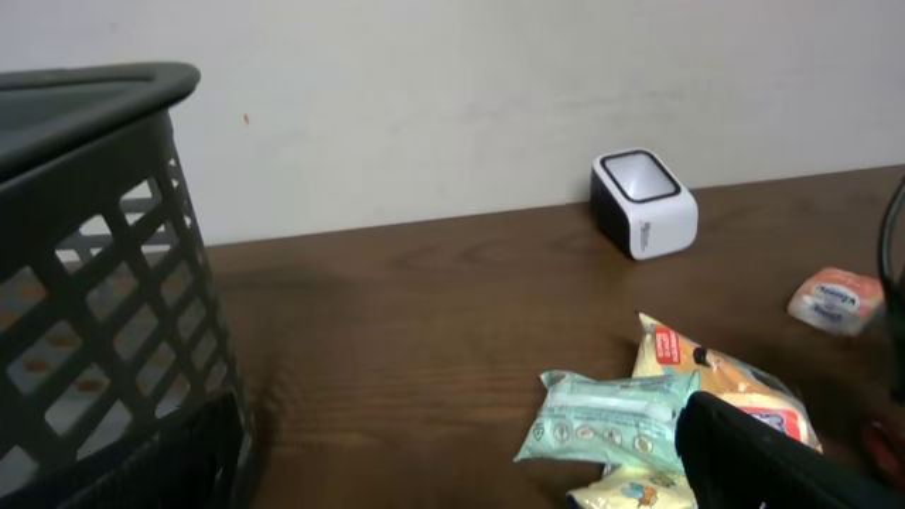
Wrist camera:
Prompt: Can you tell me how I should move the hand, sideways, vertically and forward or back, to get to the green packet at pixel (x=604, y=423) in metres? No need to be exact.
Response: 0.10 m to the right, 0.16 m down, 0.15 m forward

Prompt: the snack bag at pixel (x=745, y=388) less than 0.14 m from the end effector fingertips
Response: Nope

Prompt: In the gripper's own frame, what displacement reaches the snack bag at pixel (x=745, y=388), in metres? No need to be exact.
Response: 0.19 m to the right, 0.13 m down, 0.16 m forward

